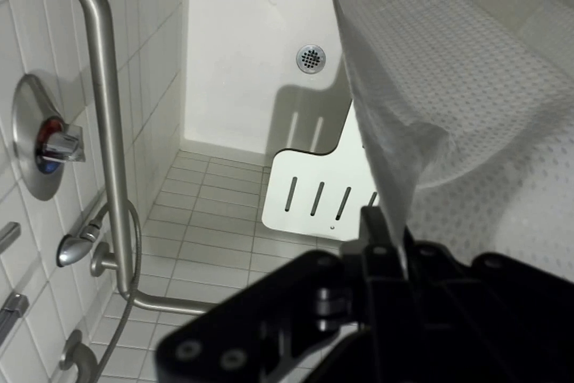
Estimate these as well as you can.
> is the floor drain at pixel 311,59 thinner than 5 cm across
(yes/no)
no
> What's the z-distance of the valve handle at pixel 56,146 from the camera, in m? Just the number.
0.589
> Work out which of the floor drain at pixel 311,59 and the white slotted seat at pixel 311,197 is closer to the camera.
white slotted seat
